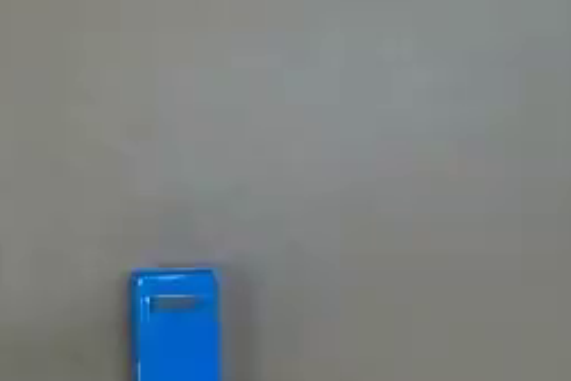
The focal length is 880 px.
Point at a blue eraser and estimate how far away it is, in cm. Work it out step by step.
Location: (173, 298)
Opposite edges: (132, 357), (218, 354)
Apparent size = sqrt((218 - 132)^2 + (357 - 354)^2) = 86 px
Actual size: about 5.3 cm
Depth = focal length * actual size / apparent size = 880 * 5.3 / 86 = 54.2 cm
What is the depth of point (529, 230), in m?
0.563
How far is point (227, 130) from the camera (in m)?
0.560
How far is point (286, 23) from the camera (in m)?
0.552
